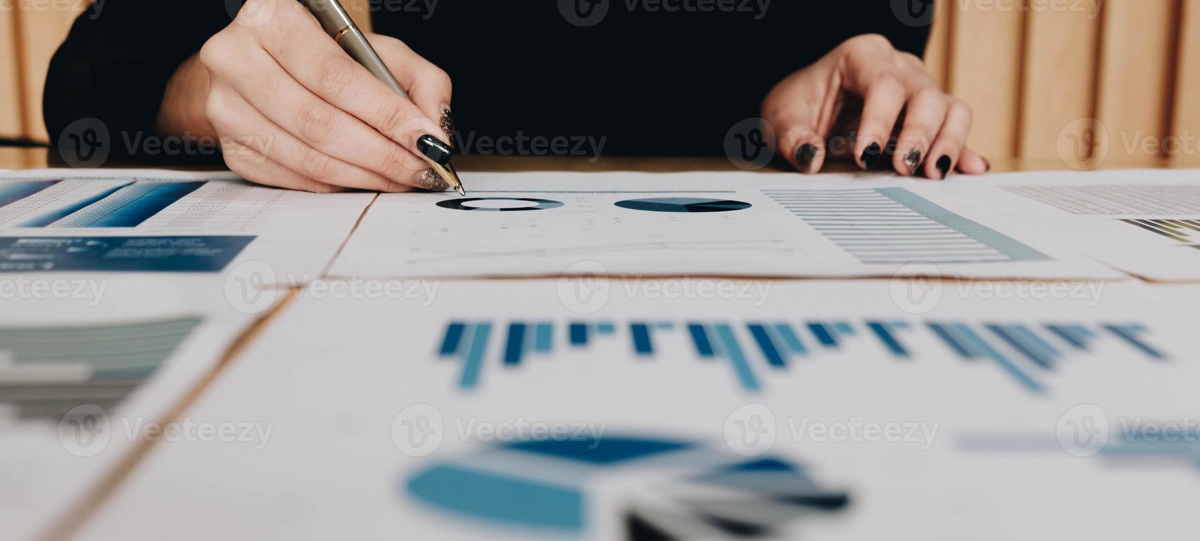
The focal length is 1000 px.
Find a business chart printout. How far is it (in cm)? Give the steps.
Pixel: (691, 233)
Opposite edges: (361, 227), (1118, 275)
Size in the image = sqrt((1118 - 361)**2 + (275 - 227)**2) = 759 px
Actual size ~ 29.0 cm
Depth = focal length * actual size / size in the image = 1000 * 29.0 / 759 = 38.2 cm
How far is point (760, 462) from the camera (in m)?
0.21
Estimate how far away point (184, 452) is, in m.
0.21
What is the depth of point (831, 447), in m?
0.22
